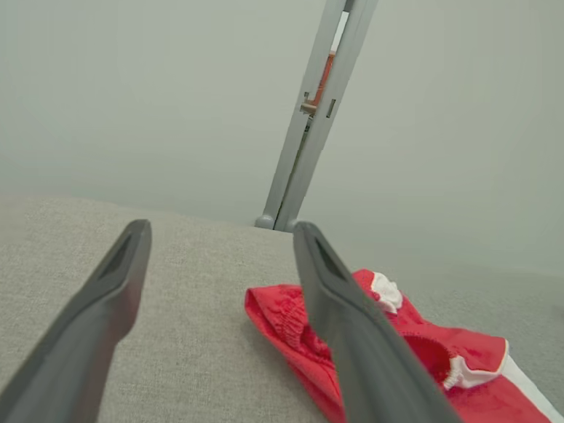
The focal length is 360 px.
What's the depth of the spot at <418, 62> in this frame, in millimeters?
675

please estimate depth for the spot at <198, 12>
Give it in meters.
0.563

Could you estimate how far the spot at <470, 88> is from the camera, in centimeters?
71.6

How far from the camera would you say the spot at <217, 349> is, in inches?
10.1

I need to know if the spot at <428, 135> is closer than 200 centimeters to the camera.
yes

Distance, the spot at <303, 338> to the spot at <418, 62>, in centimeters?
59.7

